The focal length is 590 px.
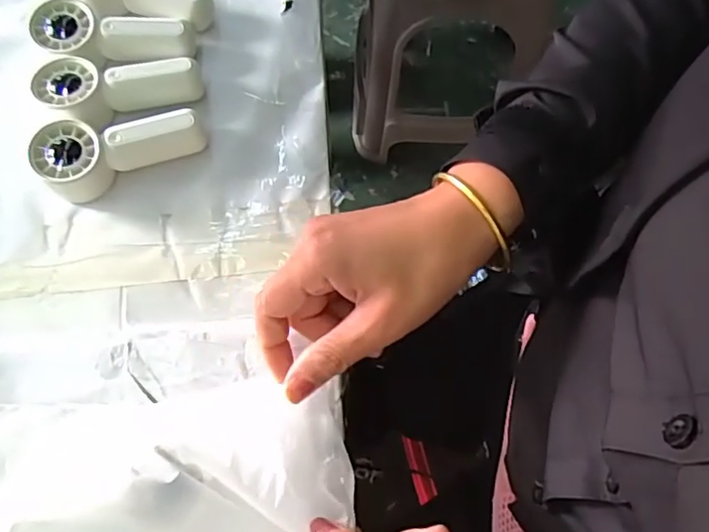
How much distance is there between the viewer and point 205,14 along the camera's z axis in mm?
439

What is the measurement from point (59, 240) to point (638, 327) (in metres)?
0.352

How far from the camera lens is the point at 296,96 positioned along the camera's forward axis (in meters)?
0.431

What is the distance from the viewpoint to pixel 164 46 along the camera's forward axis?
16.67 inches

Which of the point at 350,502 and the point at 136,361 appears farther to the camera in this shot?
the point at 136,361

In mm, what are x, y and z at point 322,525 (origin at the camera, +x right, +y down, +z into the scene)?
(-16, 131, 295)

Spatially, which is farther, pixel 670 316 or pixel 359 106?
pixel 359 106

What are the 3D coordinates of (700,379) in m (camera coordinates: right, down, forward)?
(0.105, 0.034, 0.178)

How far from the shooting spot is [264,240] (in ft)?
1.284

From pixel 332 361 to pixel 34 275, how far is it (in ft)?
0.715

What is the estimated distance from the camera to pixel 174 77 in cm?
40.7

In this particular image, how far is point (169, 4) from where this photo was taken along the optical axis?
43.5 cm

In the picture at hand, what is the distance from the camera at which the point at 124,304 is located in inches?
14.75

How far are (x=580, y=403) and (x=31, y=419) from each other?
1.019 ft

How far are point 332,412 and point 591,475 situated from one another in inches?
5.60

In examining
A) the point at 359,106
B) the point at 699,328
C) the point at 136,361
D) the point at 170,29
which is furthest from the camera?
the point at 359,106

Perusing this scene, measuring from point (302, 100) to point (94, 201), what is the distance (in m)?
0.162

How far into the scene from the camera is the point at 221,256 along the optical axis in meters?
0.388

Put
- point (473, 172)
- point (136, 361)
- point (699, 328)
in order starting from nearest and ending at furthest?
point (699, 328) < point (473, 172) < point (136, 361)

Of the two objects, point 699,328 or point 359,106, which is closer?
point 699,328

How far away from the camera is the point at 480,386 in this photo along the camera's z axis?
553 millimetres

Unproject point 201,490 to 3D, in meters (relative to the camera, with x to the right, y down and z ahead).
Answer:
(-0.078, 0.115, 0.300)

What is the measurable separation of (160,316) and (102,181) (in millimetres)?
104
